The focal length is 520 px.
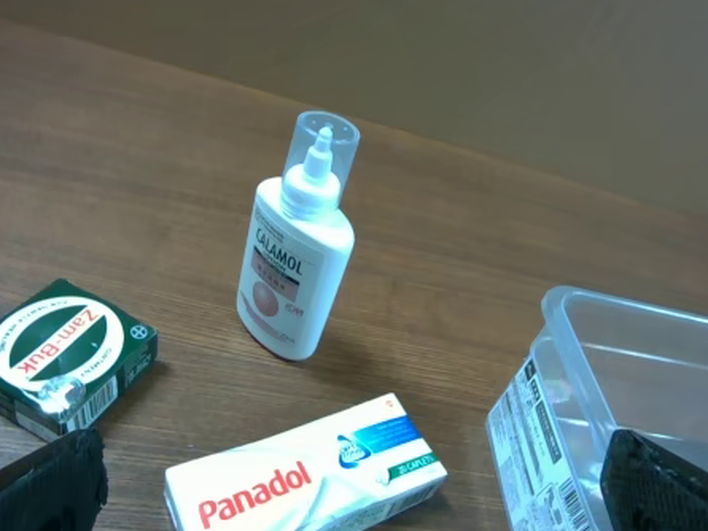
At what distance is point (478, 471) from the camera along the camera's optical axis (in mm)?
283

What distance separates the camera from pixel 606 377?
276 mm

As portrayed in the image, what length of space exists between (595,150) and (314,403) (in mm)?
513

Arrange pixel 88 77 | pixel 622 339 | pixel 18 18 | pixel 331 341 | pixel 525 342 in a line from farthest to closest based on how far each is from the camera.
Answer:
pixel 18 18
pixel 88 77
pixel 525 342
pixel 331 341
pixel 622 339

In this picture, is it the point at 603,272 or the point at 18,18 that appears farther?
the point at 18,18

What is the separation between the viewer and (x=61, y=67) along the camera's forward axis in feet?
1.648

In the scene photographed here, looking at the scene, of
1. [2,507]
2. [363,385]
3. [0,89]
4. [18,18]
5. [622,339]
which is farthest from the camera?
[18,18]

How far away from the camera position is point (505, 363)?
35.7cm

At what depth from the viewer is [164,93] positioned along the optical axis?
1.708 ft

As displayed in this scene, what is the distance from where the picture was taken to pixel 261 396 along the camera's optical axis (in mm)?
281

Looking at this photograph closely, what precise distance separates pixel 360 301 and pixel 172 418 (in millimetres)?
153

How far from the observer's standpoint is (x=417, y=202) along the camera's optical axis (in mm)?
495

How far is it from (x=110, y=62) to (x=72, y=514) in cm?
55.8

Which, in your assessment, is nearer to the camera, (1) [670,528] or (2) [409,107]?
(1) [670,528]

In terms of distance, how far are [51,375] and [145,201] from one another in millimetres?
183

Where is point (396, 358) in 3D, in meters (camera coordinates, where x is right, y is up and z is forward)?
(0.028, -0.060, 0.332)

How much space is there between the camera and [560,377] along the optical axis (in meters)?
0.231

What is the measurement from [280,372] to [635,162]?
1.813 ft

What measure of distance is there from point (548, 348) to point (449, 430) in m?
0.088

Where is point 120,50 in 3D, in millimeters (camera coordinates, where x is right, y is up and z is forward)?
(-254, 235, 565)

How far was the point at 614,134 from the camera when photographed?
61.3cm

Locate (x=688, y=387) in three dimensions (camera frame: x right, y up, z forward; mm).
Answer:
(189, -69, 286)

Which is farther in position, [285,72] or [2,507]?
[285,72]
